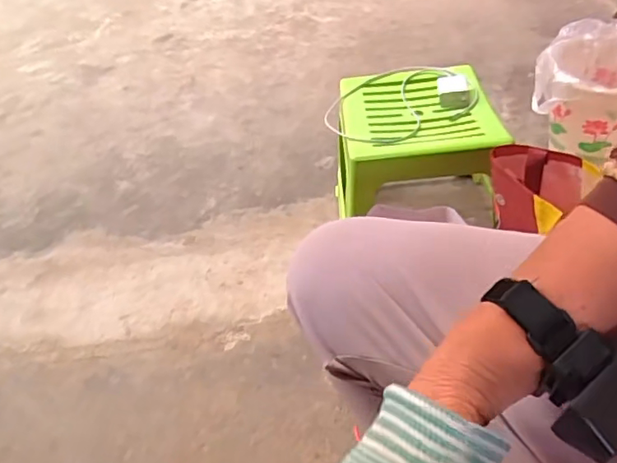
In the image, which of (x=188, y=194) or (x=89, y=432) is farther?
(x=188, y=194)

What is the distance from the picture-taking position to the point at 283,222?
3.769 feet

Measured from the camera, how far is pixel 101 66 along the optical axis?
1699 millimetres

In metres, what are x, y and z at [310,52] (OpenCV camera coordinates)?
(0.006, -0.519, 1.571)

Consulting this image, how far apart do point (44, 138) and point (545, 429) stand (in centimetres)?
143.3

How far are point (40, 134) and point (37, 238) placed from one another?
1.295ft

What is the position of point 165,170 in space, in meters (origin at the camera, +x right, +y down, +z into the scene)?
(-0.338, -0.145, 1.313)

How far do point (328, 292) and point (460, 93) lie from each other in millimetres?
553

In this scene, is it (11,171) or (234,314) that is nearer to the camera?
(234,314)

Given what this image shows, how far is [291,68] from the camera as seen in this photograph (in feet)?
4.994

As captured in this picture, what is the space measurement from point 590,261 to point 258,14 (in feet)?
5.403

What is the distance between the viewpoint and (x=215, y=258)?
1.097 metres

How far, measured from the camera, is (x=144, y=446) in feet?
2.746

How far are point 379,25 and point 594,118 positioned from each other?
0.808 m

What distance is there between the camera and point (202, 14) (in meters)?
1.798

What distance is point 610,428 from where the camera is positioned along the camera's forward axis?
280mm

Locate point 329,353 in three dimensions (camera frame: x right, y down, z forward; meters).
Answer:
(0.018, 0.103, 0.475)

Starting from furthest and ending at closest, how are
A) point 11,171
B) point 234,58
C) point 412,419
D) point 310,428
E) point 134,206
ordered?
1. point 234,58
2. point 11,171
3. point 134,206
4. point 310,428
5. point 412,419

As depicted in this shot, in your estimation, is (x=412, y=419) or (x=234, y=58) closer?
(x=412, y=419)

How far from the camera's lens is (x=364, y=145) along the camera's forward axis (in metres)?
0.830

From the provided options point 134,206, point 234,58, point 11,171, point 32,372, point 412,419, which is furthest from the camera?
point 234,58

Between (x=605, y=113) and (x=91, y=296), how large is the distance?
3.284 feet

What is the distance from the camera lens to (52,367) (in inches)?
37.13
